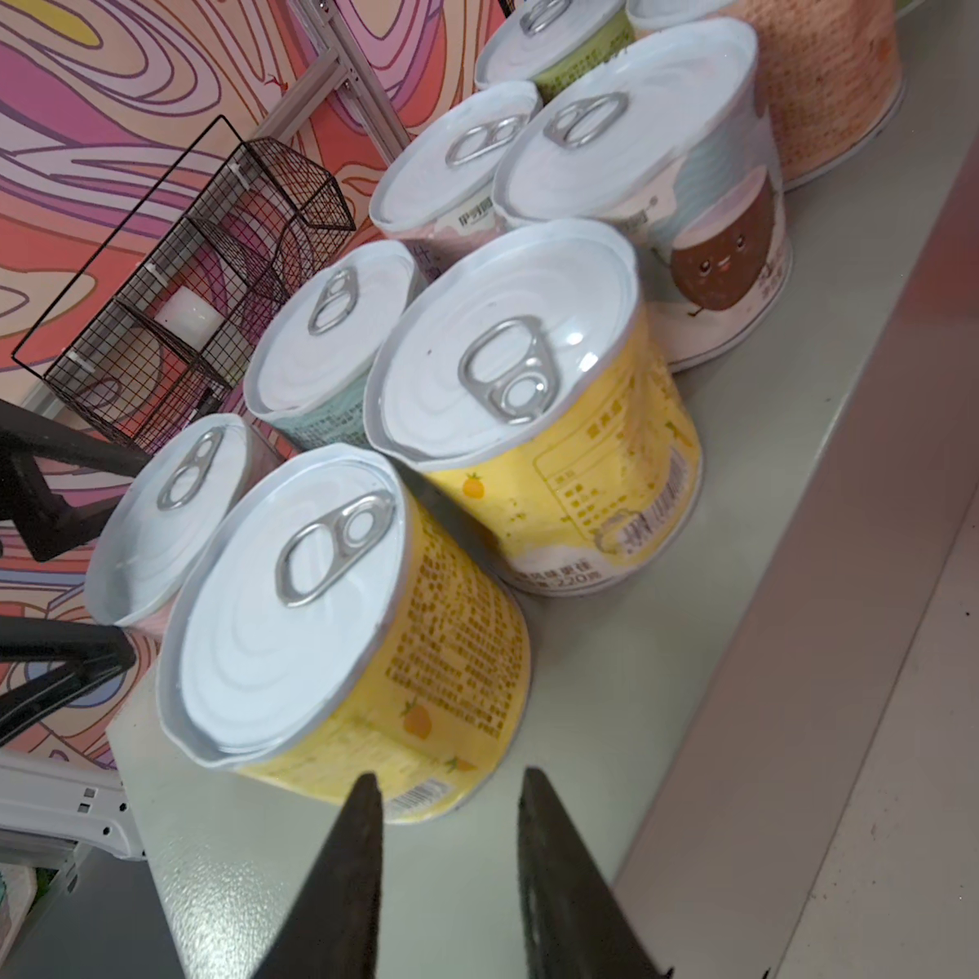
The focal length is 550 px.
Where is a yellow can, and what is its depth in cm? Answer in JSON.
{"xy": [349, 647], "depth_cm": 10.7}
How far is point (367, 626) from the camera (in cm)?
10.7
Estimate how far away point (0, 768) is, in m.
0.420
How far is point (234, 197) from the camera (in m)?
0.688
